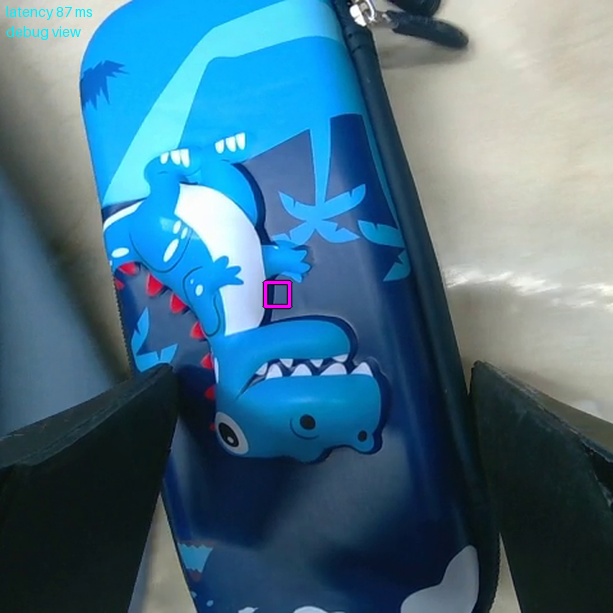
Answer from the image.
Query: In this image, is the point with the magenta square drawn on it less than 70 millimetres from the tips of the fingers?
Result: Yes.
